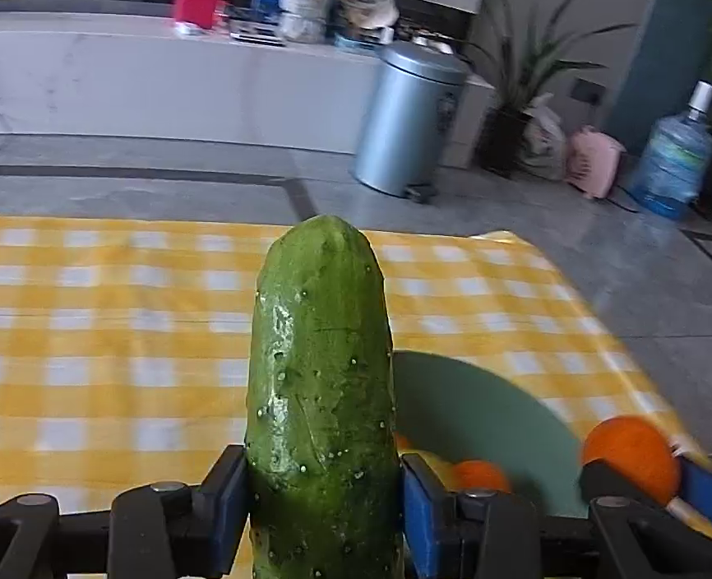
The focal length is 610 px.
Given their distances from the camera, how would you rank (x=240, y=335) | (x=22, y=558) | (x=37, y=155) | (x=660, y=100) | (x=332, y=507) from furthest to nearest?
1. (x=660, y=100)
2. (x=37, y=155)
3. (x=240, y=335)
4. (x=332, y=507)
5. (x=22, y=558)

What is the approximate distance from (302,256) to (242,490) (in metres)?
0.058

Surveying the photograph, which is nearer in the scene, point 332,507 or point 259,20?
point 332,507

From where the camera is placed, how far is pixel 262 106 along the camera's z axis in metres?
1.710

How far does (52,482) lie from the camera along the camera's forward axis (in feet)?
1.013

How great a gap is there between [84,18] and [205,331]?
1513mm

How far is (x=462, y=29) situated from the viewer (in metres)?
2.007

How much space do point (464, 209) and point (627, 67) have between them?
3.892 ft

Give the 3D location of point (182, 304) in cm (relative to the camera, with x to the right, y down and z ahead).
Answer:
(-13.6, 1.1, 47.0)

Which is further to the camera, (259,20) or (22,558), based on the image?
(259,20)

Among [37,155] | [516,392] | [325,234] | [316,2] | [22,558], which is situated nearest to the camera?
[22,558]

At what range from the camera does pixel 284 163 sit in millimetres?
1734

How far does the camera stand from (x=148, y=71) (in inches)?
60.65

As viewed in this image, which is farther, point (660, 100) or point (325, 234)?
point (660, 100)

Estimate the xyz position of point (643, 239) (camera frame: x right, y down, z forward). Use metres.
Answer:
(1.032, -0.186, 2.028)

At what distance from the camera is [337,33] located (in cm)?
180.2

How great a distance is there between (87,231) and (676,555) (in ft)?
1.747

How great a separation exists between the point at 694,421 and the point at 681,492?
1215 mm

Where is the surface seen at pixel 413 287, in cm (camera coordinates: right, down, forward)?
(5.4, -0.2, 57.5)

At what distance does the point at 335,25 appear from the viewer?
1.797 metres

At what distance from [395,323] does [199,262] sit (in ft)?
0.579

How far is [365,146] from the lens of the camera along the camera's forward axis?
67.68 inches

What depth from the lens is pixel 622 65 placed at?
227.7 centimetres
